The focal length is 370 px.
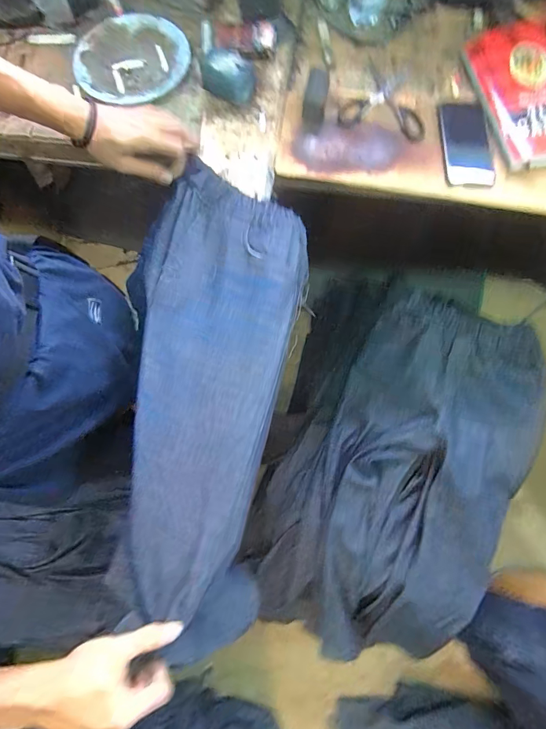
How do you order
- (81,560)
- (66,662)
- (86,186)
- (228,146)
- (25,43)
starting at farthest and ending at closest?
(86,186)
(81,560)
(25,43)
(228,146)
(66,662)

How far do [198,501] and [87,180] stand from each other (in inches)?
53.79

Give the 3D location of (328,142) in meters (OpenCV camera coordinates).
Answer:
(0.091, -0.366, 0.600)

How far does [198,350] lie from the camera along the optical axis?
1.692 ft

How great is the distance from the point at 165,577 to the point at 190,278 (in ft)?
1.272

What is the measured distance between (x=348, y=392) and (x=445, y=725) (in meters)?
1.032

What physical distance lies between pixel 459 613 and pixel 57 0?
1.472m

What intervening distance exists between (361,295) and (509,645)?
3.332ft

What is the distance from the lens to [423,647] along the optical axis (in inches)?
36.17

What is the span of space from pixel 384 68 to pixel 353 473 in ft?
2.574

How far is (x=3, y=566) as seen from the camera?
0.831 metres

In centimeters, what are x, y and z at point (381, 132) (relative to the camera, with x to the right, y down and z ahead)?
(18.2, -38.7, 60.7)

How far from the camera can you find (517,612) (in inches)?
38.03

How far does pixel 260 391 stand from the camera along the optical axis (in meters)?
0.492

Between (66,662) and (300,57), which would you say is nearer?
(66,662)

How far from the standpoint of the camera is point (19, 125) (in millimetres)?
618

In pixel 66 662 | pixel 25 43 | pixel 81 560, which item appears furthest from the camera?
pixel 81 560

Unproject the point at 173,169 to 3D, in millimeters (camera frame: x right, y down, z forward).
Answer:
(-143, -280, 527)

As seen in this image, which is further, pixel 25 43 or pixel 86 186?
pixel 86 186

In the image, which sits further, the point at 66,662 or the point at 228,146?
the point at 228,146

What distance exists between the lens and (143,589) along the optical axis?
45.1cm

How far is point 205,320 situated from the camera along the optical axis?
52.5 cm

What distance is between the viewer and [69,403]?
0.470 metres
